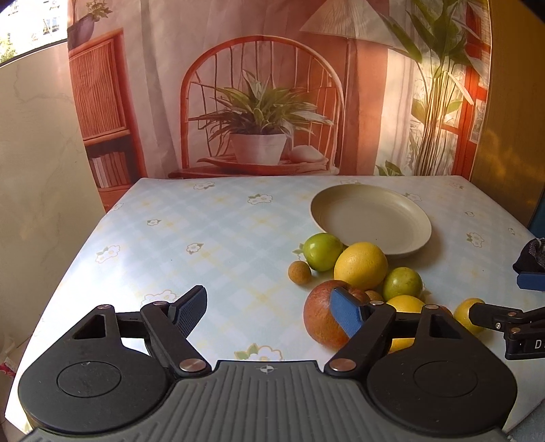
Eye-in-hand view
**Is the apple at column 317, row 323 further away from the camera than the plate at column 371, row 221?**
no

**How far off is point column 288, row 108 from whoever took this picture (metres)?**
approx. 0.559 metres

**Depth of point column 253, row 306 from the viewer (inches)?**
approx. 10.6 inches

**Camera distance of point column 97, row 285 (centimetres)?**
approx. 28.8 centimetres

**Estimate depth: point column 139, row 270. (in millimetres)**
approx. 314 millimetres

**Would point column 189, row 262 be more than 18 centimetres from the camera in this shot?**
yes

